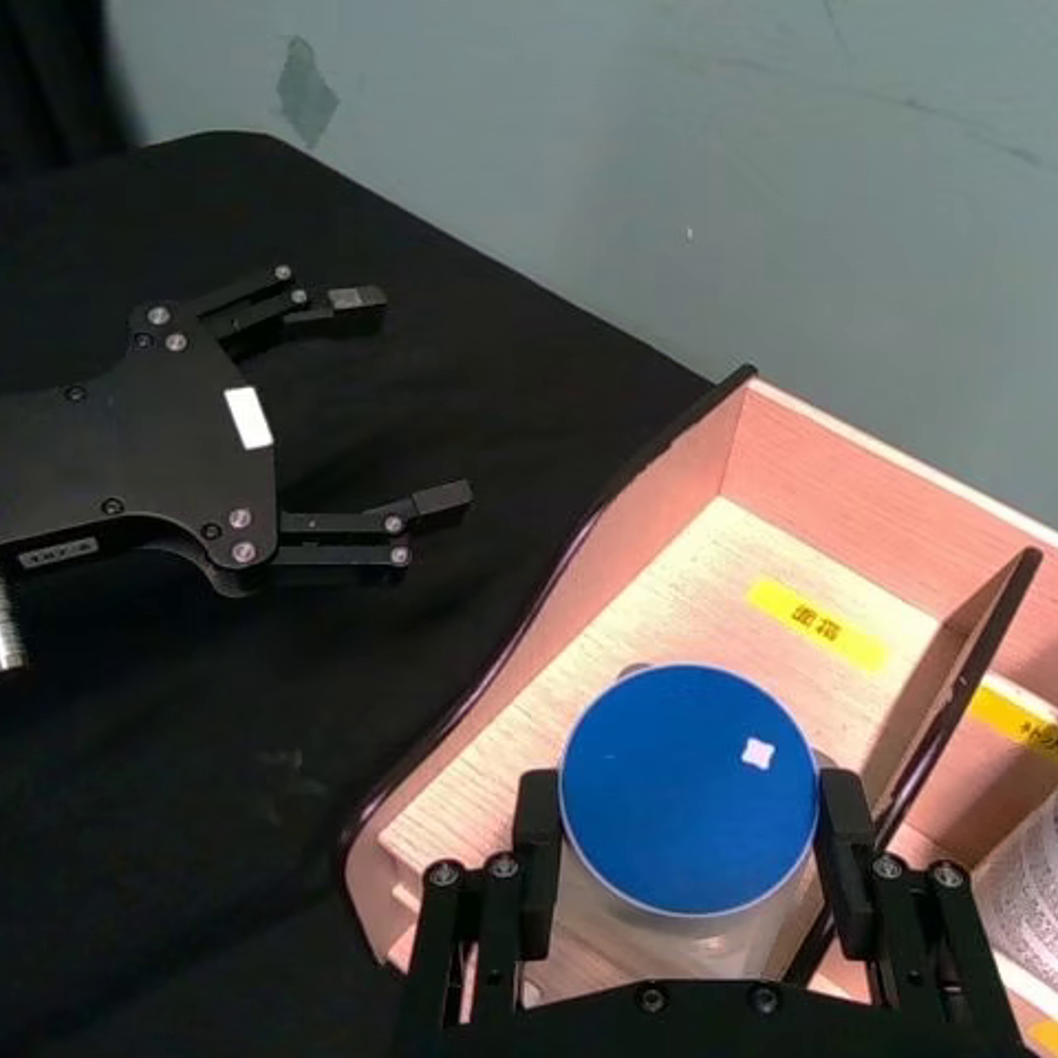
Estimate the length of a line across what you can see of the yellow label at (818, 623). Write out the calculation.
Real size ≈ 5.0 cm
Endpoints: (751, 587), (885, 660)
Size in pixels = √((885 - 751)² + (660 - 587)²) = 153 px
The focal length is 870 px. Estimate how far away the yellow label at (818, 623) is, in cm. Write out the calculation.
Distance from the camera = focal length · real size / size in pixels = 870 · 5.0 / 153 = 28.4 cm
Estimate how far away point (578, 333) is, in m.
0.537
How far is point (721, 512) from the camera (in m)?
0.324
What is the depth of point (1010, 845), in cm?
21.5
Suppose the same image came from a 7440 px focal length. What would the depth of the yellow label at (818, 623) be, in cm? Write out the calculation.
Distance from the camera = focal length · real size / size in pixels = 7440 · 5.0 / 153 = 243.1 cm
